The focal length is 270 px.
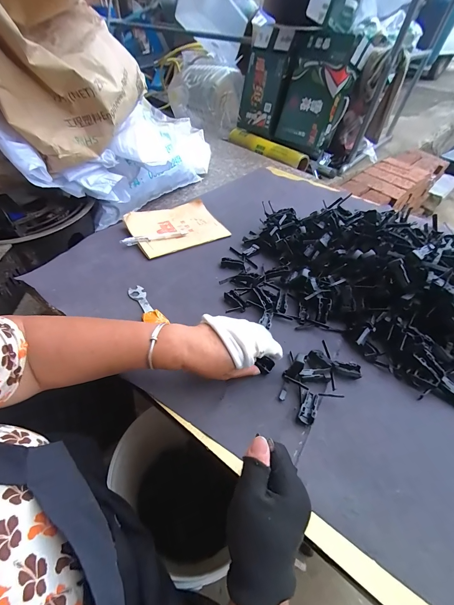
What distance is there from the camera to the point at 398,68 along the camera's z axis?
1061 millimetres

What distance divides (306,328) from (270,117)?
45.63 inches

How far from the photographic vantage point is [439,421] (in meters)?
0.379

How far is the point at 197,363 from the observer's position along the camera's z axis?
318mm

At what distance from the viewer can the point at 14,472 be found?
7.78 inches

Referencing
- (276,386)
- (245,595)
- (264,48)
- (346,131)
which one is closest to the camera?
(245,595)

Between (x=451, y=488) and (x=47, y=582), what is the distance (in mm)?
418

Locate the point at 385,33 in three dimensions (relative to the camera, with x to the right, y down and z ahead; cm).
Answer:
(59.3, -101.4, 110.4)

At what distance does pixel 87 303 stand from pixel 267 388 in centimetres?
32.9

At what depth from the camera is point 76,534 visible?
8.06 inches

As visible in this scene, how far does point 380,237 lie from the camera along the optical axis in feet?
1.665

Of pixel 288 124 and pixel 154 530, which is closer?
pixel 154 530

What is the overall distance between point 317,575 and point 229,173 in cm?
124.3

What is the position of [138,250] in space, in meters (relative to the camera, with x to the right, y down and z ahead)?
(-0.190, -0.108, 0.565)

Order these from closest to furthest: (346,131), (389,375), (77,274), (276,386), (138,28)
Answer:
(276,386)
(389,375)
(77,274)
(346,131)
(138,28)

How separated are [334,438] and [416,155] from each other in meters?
1.819

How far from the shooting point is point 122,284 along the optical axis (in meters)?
0.488

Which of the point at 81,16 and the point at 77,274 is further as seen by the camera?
the point at 81,16

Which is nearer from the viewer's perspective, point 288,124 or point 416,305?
point 416,305

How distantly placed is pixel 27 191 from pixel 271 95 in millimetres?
1083

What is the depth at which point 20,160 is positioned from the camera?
44.8 centimetres

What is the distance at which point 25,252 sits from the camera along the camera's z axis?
0.543 metres

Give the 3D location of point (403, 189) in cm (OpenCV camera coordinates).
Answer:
(77.5, -49.6, 127.1)
